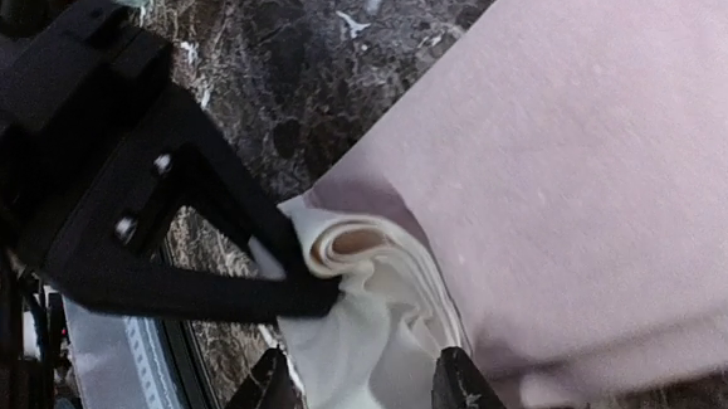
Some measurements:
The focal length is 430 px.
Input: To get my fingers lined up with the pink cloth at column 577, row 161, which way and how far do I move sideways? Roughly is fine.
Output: Right 5 centimeters.
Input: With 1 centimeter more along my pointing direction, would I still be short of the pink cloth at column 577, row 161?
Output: Yes.
